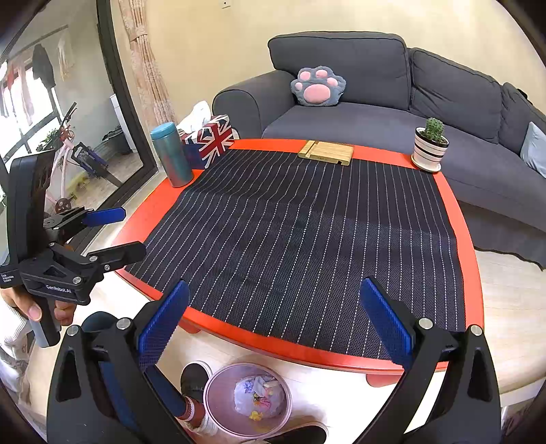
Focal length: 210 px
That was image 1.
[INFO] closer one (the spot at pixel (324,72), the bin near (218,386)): The bin near (218,386).
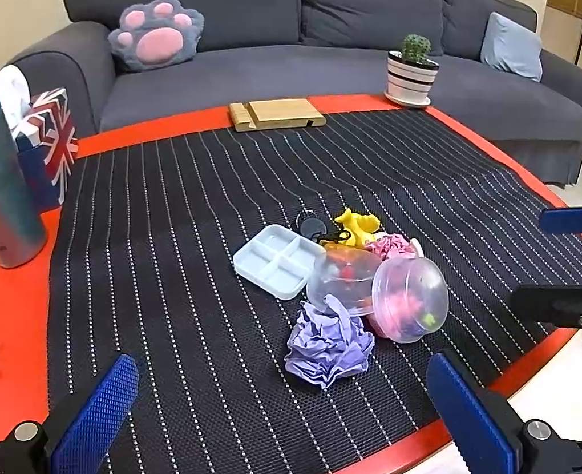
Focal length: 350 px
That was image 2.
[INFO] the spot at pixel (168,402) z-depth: 0.188 metres.
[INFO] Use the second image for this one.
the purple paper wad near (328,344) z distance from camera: 0.192 metres.
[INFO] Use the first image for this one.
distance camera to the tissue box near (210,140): 0.513 metres.
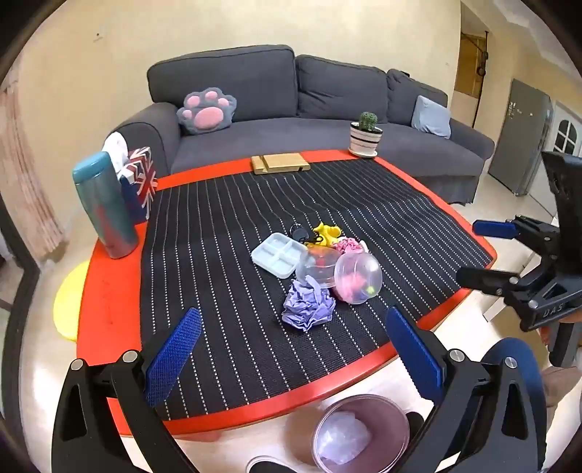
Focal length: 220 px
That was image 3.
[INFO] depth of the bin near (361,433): 0.428 metres.
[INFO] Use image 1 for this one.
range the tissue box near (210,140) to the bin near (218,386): 0.655 metres.
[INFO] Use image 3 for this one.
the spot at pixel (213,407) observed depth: 0.155 metres.
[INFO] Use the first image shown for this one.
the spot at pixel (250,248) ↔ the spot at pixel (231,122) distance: 0.665 metres.
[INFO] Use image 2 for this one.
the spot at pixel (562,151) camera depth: 1.235 metres.
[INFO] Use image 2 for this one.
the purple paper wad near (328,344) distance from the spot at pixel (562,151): 1.681 metres.
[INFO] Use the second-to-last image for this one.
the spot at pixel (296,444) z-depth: 0.174 metres.
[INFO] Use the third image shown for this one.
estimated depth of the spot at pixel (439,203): 0.434 metres.
